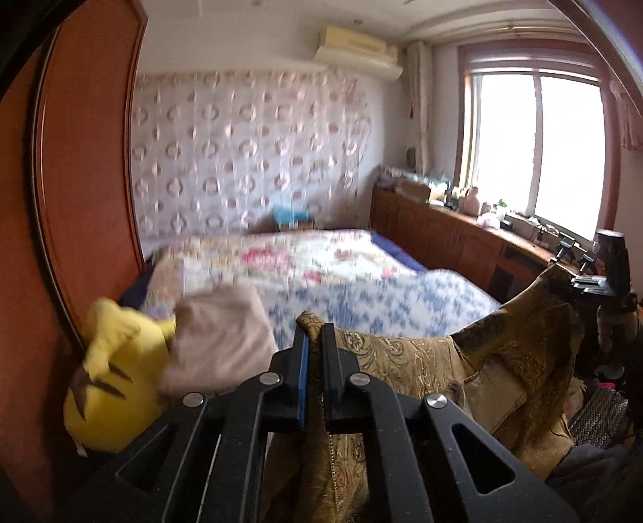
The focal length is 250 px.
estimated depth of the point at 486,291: 1.35 meters
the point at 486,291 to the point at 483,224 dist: 0.45 meters
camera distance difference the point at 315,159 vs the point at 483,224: 0.69 meters
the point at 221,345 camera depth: 0.32 meters
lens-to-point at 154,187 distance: 1.66 meters
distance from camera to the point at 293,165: 2.03 meters
